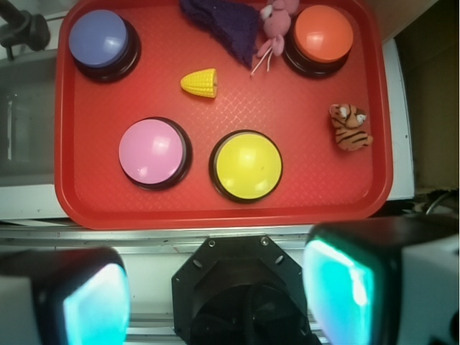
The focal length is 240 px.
Checking: how far is the dark purple cloth from my camera right now? 273 millimetres
The tiger plush width? 32 millimetres
What's the depth of the orange button at (323, 34) in this frame? 257 millimetres
Could you tell me how long the tiger plush is in the real world? 52 millimetres
Estimate the camera's range to the purple button at (99, 40). 258 millimetres
